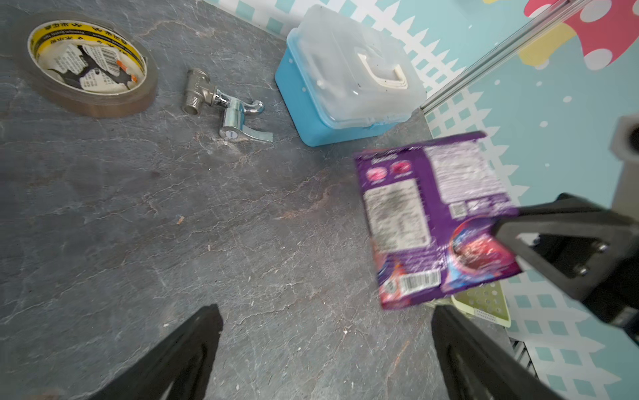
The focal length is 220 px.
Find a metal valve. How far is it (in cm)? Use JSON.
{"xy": [200, 92], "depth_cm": 27.3}
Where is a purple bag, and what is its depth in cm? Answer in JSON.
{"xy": [433, 192], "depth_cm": 20.6}
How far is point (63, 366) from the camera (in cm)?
15.9
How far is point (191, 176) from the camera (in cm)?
25.4
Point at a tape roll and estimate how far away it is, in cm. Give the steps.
Location: (81, 25)
Endpoints: (70, 110), (97, 19)
Span in pixels = √((97 - 70)² + (110 - 19)²) = 95 px
True span ≈ 9.8 cm
Distance from the camera = focal length · true span / span in pixels = 220 · 9.8 / 95 = 22.7 cm
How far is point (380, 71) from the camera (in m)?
0.354
